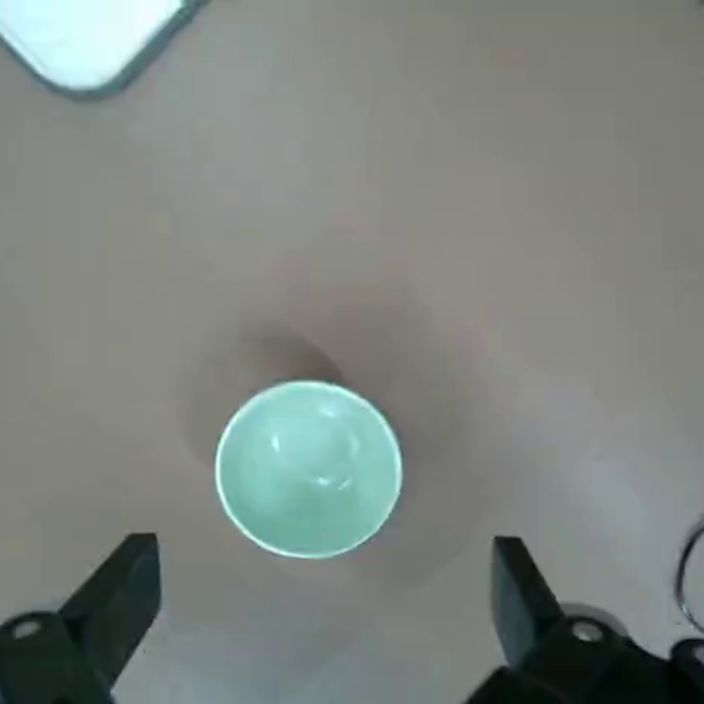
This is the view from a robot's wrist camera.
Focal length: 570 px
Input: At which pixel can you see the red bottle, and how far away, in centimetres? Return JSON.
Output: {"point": null, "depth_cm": null}
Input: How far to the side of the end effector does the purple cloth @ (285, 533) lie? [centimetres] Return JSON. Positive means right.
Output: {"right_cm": null}
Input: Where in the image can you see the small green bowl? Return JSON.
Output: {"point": [310, 470]}
